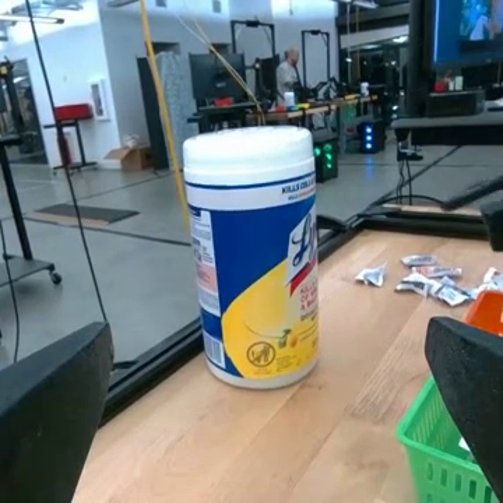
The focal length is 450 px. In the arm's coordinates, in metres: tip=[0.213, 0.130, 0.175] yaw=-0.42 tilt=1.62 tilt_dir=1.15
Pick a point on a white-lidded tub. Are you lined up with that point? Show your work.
White-lidded tub: pixel (256, 252)
Going straight down, the gripper lands: below the image
Error right in the image ≈ 0.008 m
Error up in the image ≈ 0.216 m
Image right, in the arm's axes = (cos(yaw), sin(yaw)) = (cos(-0.42), sin(-0.42)) = (0.913, -0.408)
Image up, in the arm's axes = (-sin(yaw), cos(yaw)) = (0.408, 0.913)
Move = error right * image right + error up * image up = 0.008 * (0.913, -0.408) + 0.216 * (0.408, 0.913) = (0.095, 0.194) m
New position = tip + move = (0.213, 0.130) + (0.095, 0.194) = (0.308, 0.324) m
Distance to move = sqrt(0.095^2 + 0.194^2) = 0.216 m
Lined up (within 0.02 m)? 0.216 >= 0.02, so no
